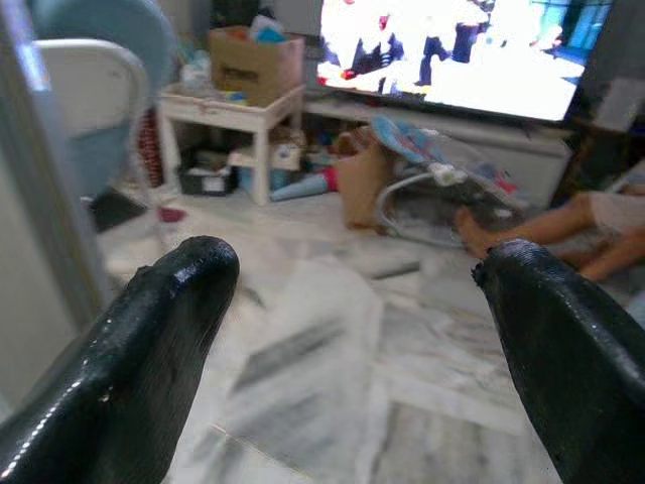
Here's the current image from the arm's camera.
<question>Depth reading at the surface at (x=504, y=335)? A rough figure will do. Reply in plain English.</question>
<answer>Close to 92 millimeters.</answer>
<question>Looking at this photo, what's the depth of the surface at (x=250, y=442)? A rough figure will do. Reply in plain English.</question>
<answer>It's roughly 870 millimeters from the lens.</answer>
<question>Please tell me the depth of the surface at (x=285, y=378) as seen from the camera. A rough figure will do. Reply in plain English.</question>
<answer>Approximately 1005 millimeters.</answer>
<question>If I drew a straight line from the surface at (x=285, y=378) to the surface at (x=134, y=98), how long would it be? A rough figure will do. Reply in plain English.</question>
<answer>Estimated: 703 millimeters.</answer>
